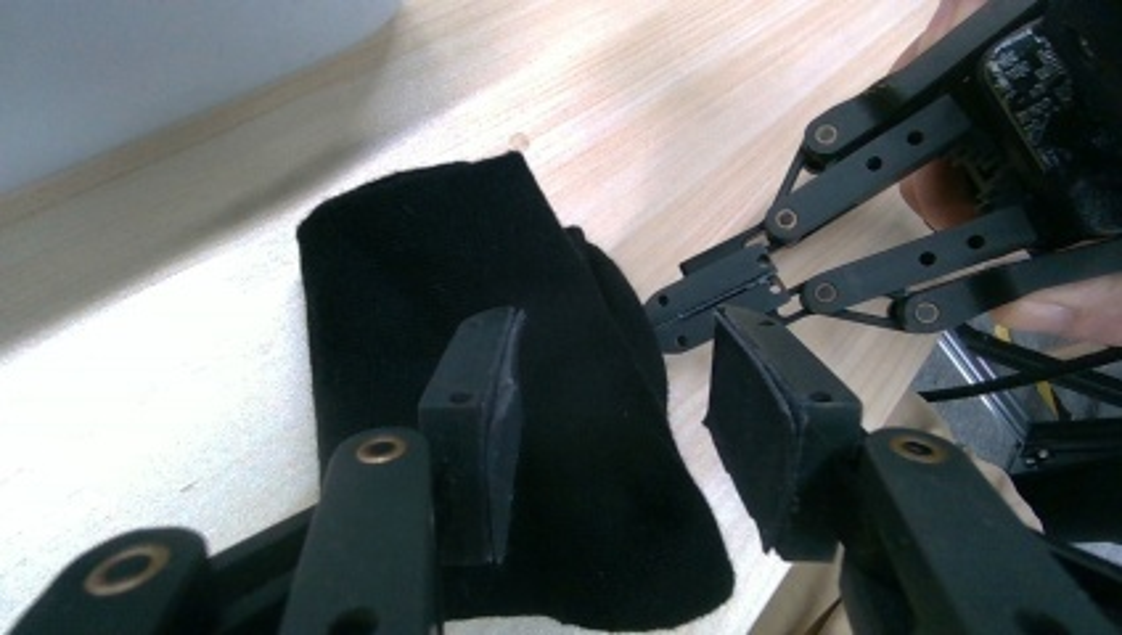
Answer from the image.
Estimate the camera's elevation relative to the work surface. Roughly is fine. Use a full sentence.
The camera is 14 centimetres above the work surface.
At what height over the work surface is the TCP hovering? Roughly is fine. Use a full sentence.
To bring its tips level with the work surface, the hand must descend 5 centimetres.
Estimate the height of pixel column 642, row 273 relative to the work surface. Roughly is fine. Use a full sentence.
Pixel column 642, row 273 is 0 centimetres above the work surface.
